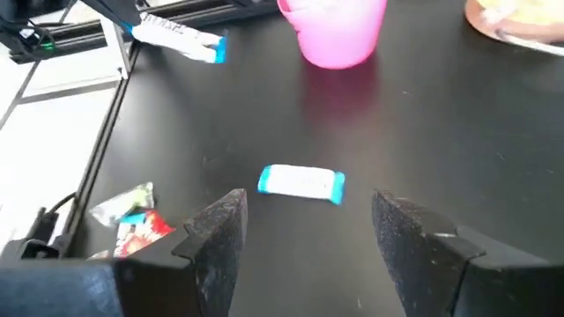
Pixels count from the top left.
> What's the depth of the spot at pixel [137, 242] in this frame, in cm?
29.4 cm.
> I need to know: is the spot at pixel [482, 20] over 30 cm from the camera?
Yes.
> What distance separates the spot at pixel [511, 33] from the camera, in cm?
36.1 cm.
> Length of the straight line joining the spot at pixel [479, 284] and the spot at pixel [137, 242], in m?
0.309 m.
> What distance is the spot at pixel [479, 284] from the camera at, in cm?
5.5 cm.
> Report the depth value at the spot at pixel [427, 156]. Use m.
0.316 m.
